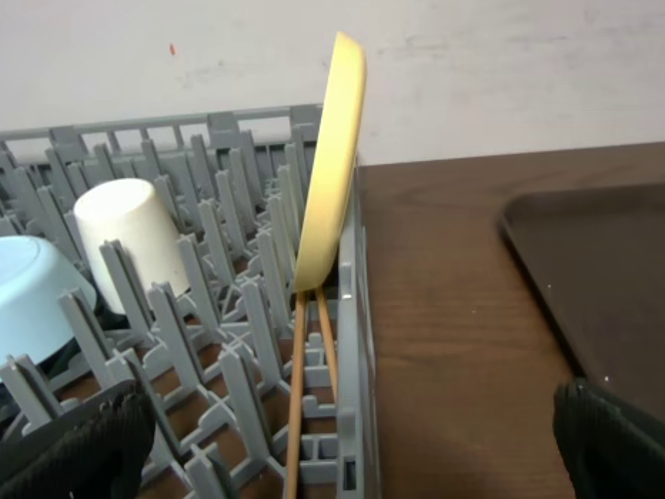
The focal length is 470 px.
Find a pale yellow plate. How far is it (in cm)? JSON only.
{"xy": [337, 137], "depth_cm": 24.9}
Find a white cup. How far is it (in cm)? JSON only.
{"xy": [119, 211], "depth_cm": 32.0}
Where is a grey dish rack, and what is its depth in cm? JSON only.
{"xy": [229, 178], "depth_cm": 40.2}
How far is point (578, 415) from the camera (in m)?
0.082
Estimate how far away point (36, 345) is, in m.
0.275
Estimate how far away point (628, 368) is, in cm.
29.6
